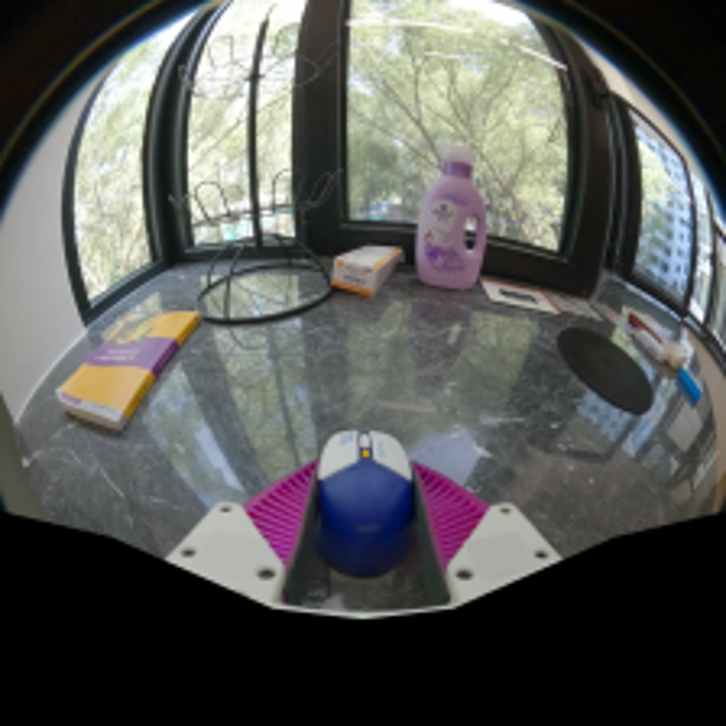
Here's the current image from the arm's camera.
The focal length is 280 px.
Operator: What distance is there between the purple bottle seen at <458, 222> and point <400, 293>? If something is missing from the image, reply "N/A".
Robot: Around 16.5 centimetres, point to point.
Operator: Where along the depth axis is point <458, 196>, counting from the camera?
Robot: Point <458, 196> sits about 39.7 centimetres away.
